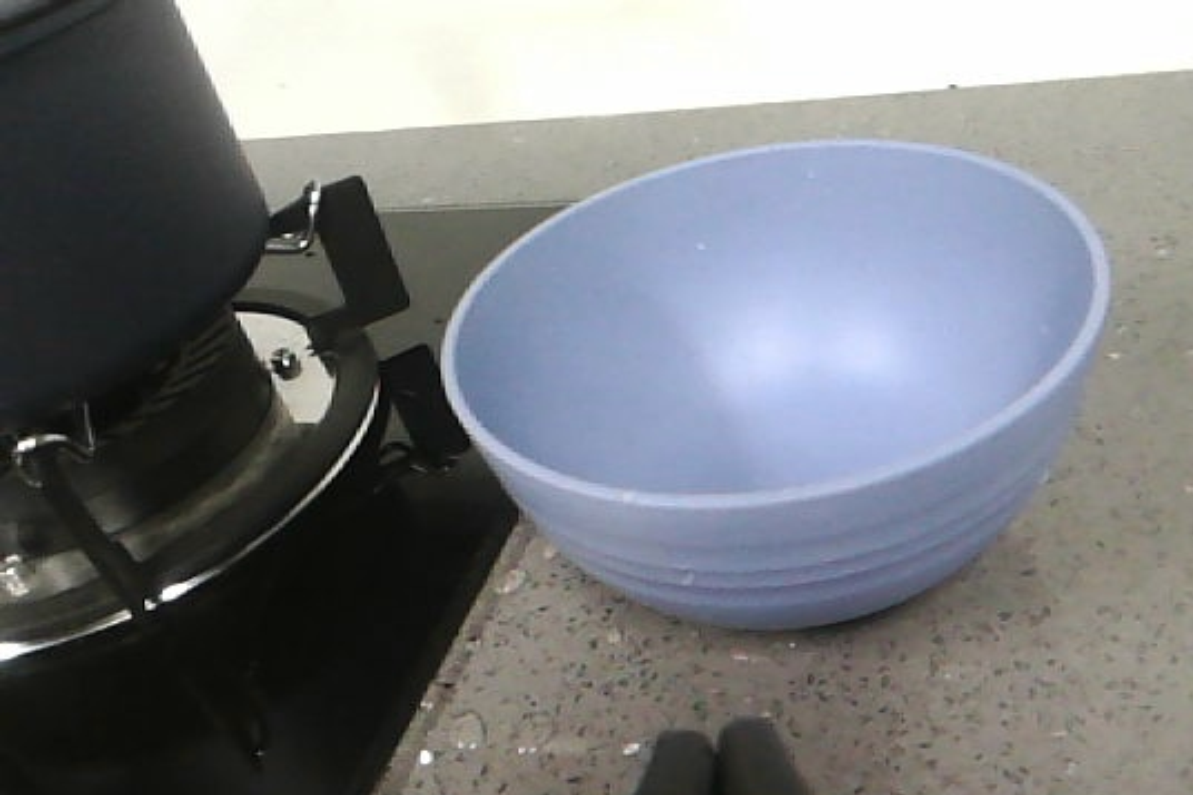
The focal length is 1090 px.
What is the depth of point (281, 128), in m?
0.595
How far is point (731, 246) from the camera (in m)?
0.305
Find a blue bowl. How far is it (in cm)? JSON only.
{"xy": [768, 379], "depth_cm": 31.5}
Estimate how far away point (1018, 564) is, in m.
0.270
